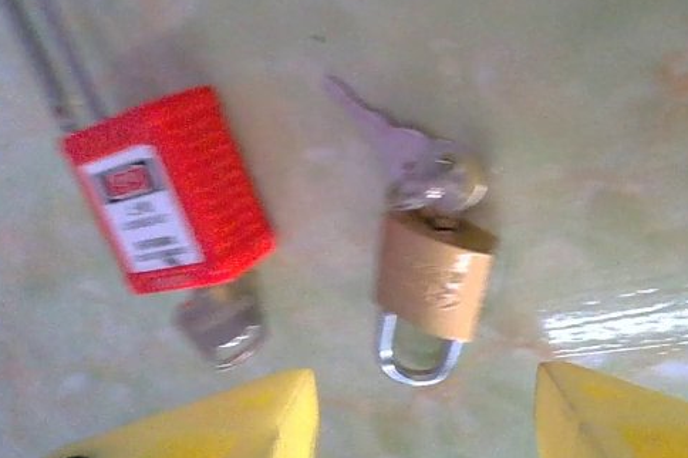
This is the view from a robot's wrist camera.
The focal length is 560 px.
How wide is the brass padlock @ (435, 256), so I know how far to open the claw?
[A] 0.2 inches
[B] 0.5 inches
[C] 1.0 inches
C
camera to the brass padlock @ (435, 256) distance pls
[A] 2.7 inches
[B] 7.5 inches
[C] 4.5 inches
[D] 1.6 inches
C
